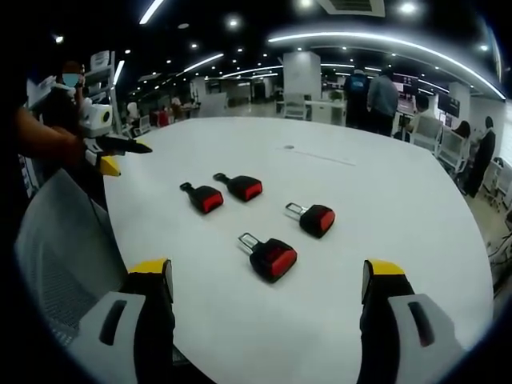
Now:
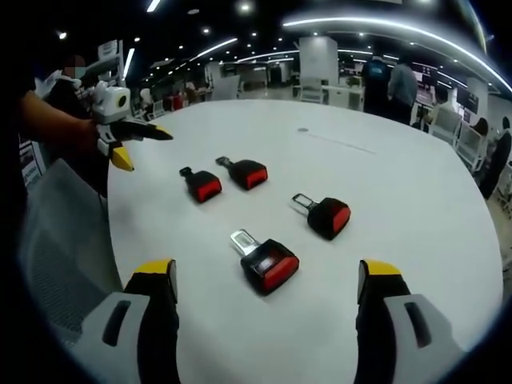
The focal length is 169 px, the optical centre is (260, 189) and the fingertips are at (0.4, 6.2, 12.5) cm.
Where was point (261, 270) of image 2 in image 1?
[269, 261]
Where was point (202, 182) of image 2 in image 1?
[205, 195]
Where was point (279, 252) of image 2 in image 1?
[281, 247]
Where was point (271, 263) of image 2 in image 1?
[276, 256]
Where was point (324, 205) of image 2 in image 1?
[312, 210]
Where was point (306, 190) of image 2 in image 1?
[297, 200]
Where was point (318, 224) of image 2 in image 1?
[308, 226]
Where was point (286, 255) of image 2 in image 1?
[287, 249]
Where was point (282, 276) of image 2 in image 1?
[285, 266]
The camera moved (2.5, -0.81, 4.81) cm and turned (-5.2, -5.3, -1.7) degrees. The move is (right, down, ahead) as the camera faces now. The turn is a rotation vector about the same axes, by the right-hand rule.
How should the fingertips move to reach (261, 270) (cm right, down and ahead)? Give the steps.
Same point in image 1: (269, 261)
Lens distortion: small
Without the rotation = (269, 261) rotated by (5.2, 5.3, 1.7) degrees = (282, 244)
Disparity in y = 244 - 270 = -26 px
Pixels from centre = 244 - 189 = 55 px
Depth = (focal length * move down - pixels from centre * move ahead) / disparity = (169 * (-0.81) - 55 * 4.81) / (-26) = (-136.89 - 264.55) / (-26) = -401.44 / (-26) = 15.4 cm
Right of the camera ~ 0.1 cm
Down from the camera ~ 7.9 cm
Offset = (right, down, depth) - fingertips = (0.1, 7.9, 15.4) - (0.4, 6.2, 12.5) = (-0.3, 1.7, 2.9) cm
Between the fingers? no
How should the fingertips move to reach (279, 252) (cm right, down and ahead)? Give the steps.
Same point in image 1: (281, 247)
Lens distortion: small
Without the rotation = (281, 247) rotated by (5.2, 5.3, 1.7) degrees = (295, 232)
Disparity in y = 232 - 252 = -20 px
Pixels from centre = 232 - 189 = 43 px
Depth = (focal length * move down - pixels from centre * move ahead) / disparity = (169 * (-0.81) - 43 * 4.81) / (-20) = (-136.89 - 206.83) / (-20) = -343.72 / (-20) = 17.2 cm
Right of the camera ~ 2.1 cm
Down from the camera ~ 6.7 cm
Offset = (right, down, depth) - fingertips = (2.1, 6.7, 17.2) - (0.4, 6.2, 12.5) = (1.7, 0.5, 4.7) cm
Between the fingers? no
